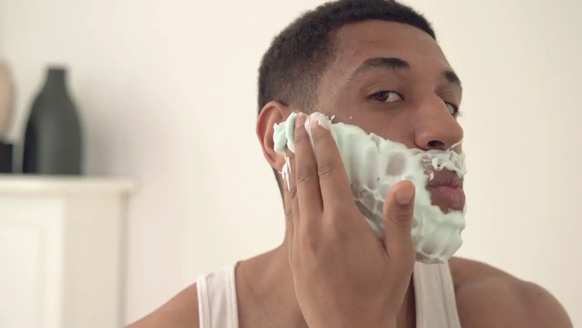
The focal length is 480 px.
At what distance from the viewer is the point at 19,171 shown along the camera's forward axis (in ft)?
4.85

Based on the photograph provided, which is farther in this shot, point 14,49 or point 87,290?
point 14,49

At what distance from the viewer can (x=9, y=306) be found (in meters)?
1.34

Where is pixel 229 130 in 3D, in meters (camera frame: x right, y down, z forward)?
(-0.16, -0.09, 1.27)

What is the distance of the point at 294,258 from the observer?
545 millimetres

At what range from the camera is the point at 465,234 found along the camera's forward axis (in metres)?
1.03

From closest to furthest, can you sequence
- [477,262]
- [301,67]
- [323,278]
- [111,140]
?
[323,278] → [301,67] → [477,262] → [111,140]

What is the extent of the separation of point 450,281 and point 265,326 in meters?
0.32

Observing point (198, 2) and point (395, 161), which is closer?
point (395, 161)

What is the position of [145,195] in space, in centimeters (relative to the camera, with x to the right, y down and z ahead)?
(-43, 9, 140)

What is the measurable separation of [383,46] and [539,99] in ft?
1.63

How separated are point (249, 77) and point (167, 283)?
62 cm

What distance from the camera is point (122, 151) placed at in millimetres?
1444

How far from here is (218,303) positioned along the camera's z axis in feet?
2.60

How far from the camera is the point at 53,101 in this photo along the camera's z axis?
53.3 inches

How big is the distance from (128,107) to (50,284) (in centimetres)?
54

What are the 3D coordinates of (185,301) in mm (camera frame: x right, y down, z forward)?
(-180, 234, 813)

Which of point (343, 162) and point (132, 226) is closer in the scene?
point (343, 162)

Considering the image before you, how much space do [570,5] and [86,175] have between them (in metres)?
1.38

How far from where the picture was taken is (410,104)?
61cm

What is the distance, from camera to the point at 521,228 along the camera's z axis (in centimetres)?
99

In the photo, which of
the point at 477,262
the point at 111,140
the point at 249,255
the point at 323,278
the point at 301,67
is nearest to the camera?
the point at 323,278

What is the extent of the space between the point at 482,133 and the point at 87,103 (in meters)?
1.17
